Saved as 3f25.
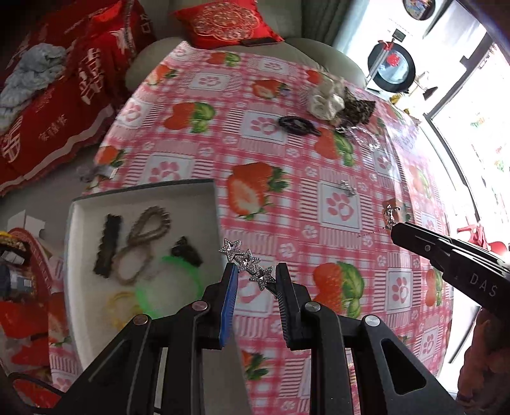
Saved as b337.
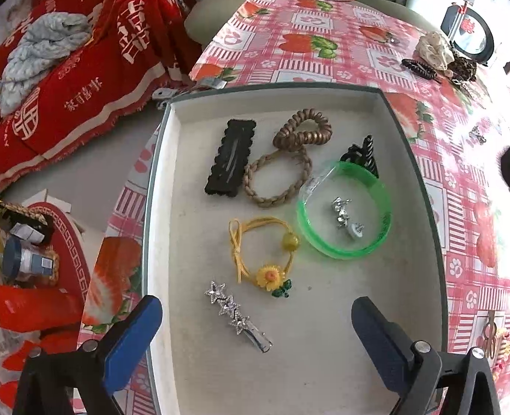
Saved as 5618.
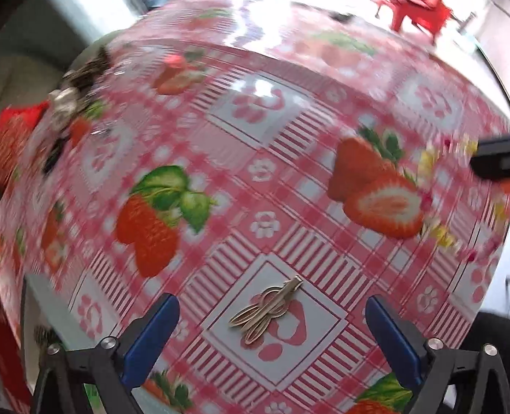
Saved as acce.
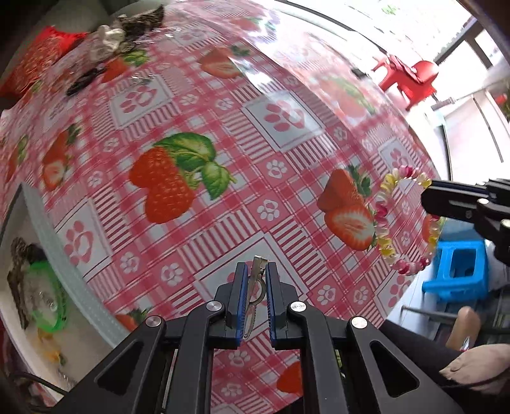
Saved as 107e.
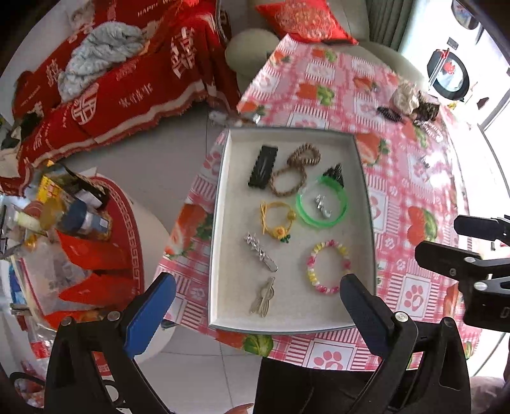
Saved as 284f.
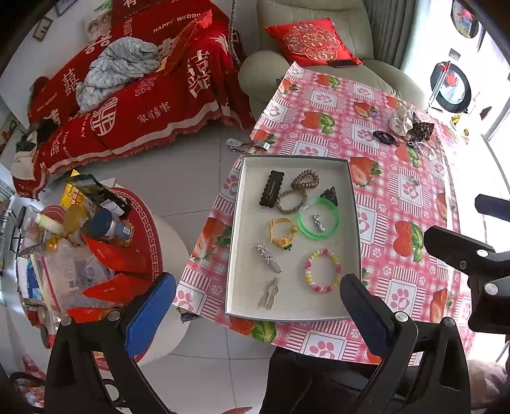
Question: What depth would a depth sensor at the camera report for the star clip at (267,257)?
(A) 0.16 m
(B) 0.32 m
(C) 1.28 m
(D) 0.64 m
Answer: B

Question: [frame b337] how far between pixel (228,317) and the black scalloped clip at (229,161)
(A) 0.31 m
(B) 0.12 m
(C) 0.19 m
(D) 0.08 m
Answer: B

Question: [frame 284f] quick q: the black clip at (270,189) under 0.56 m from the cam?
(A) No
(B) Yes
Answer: B

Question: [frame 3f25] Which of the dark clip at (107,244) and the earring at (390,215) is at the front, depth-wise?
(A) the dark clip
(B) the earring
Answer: A

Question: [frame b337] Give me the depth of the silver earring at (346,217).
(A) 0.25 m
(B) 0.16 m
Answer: B

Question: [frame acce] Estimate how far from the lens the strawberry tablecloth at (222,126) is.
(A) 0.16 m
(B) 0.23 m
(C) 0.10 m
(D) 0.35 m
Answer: A

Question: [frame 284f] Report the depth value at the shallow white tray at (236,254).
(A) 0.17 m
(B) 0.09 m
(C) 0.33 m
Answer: C

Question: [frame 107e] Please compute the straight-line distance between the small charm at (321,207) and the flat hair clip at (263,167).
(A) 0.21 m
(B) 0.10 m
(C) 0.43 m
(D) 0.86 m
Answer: B

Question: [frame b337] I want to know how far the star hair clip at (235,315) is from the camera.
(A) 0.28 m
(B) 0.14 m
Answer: B

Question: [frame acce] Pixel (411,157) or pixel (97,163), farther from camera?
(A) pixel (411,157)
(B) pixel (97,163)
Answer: A

